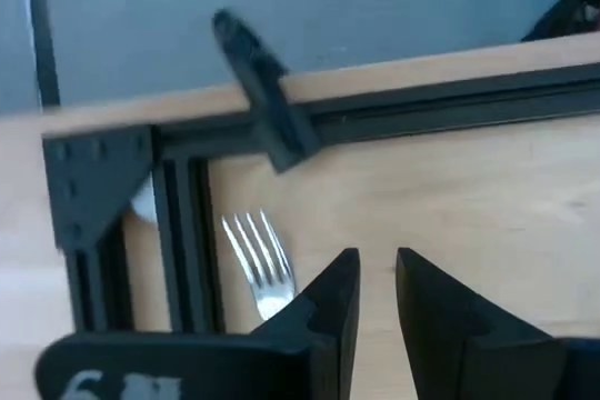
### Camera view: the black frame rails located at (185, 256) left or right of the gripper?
Left

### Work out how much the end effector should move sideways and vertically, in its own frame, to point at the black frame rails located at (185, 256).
Left 3.5 inches, then down 1.2 inches

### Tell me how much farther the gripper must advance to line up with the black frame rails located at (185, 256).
About 2.4 inches

